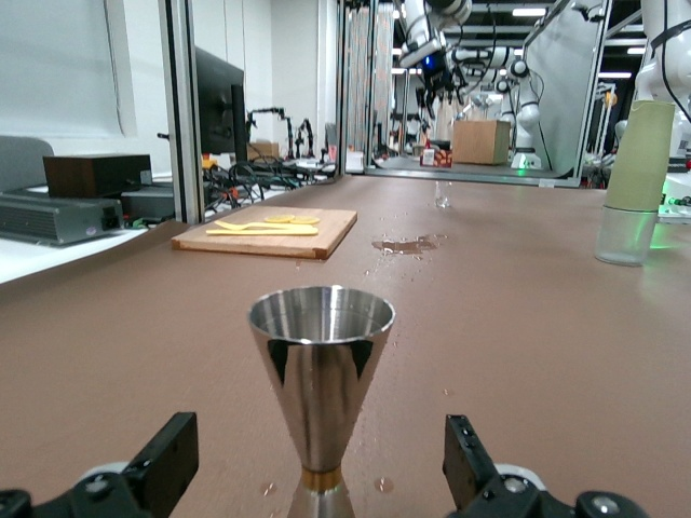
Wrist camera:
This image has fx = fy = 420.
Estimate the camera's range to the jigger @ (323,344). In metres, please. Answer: 0.133 m
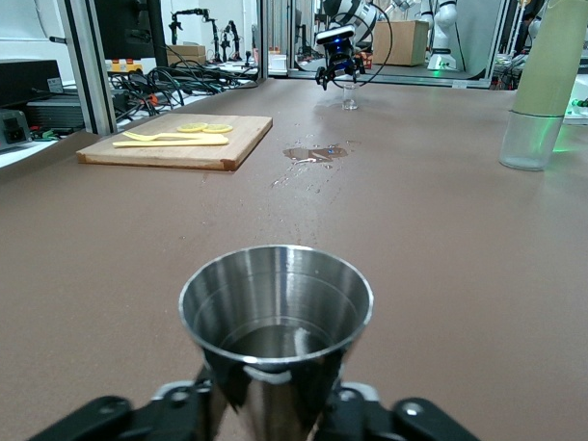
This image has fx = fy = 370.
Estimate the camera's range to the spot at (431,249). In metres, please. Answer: 0.346 m
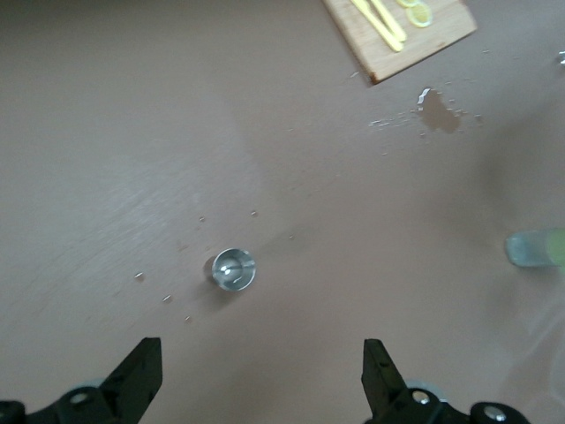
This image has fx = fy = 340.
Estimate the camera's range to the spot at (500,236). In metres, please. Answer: 0.701 m
